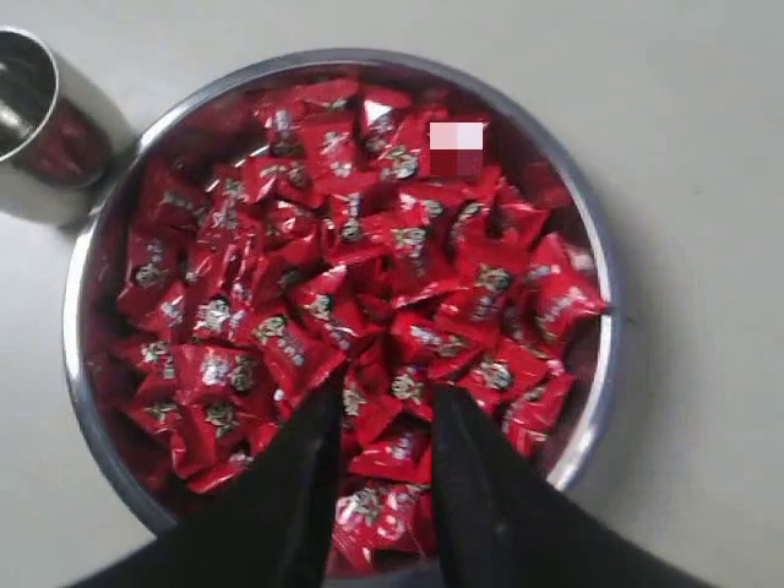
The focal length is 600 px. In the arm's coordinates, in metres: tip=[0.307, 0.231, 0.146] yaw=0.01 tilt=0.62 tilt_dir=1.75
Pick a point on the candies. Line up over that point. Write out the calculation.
Candies: pixel (357, 245)
Going straight down, the gripper lands at: (420, 427)
Gap right in the image ≈ -0.028 m
Gap up in the image ≈ 0.078 m
Image right, in the arm's axes = (cos(yaw), sin(yaw)) = (cos(0.01), sin(0.01)) = (1.000, 0.010)
Image up, in the arm's axes = (-sin(yaw), cos(yaw)) = (-0.010, 1.000)
Move = gap right × image right + gap up × image up = -0.028 × (1.000, 0.010) + 0.078 × (-0.010, 1.000) = (-0.029, 0.078) m
Goal = tip + move = (0.307, 0.231) + (-0.029, 0.078) = (0.278, 0.309) m
Length of the move = √((-0.029)² + 0.078²) = 0.083 m
Lined up before the move (within 0.02 m)? 0.083 ≥ 0.02, so no
